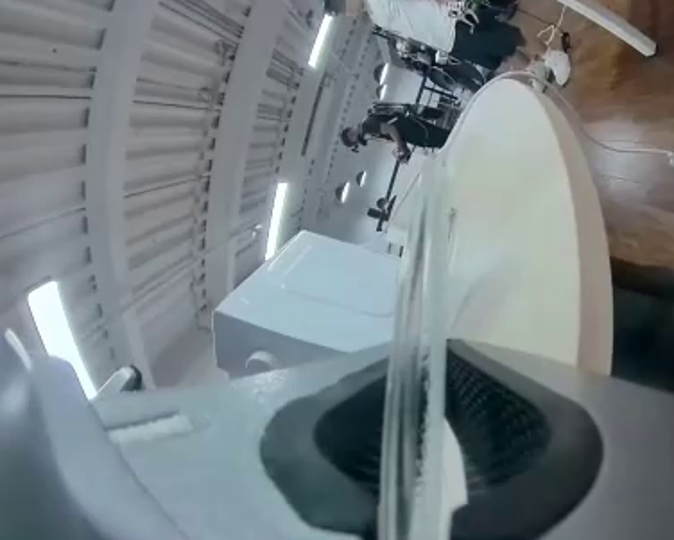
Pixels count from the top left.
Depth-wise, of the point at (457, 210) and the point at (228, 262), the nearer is the point at (457, 210).
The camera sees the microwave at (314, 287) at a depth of 383 mm.
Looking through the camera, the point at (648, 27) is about 298 mm away.
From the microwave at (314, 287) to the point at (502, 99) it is 327 mm.
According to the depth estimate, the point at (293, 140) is 4343 mm from the camera.
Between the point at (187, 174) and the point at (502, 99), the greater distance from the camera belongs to the point at (187, 174).
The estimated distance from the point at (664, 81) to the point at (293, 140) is 4692 mm.
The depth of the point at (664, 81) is 308 mm.
